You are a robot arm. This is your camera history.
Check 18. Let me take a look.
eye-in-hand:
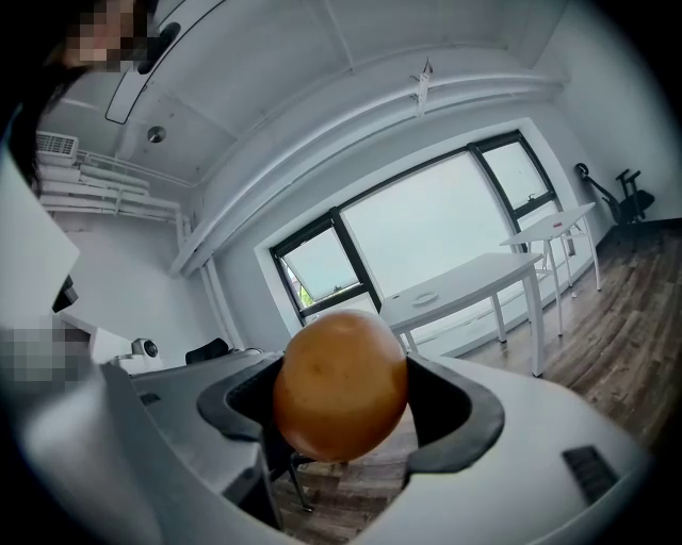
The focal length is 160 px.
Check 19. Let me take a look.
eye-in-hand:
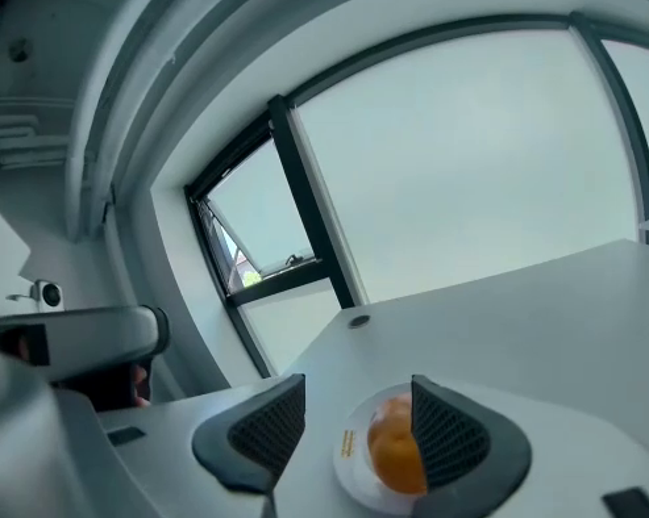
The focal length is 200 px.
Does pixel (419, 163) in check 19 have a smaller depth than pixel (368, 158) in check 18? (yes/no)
Yes.
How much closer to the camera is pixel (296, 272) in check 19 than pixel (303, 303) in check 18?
89 centimetres.
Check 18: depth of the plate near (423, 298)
82 centimetres.
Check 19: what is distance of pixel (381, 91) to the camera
71 centimetres.
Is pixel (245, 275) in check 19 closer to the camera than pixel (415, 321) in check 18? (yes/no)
No.
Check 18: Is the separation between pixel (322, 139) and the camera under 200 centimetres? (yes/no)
Yes.
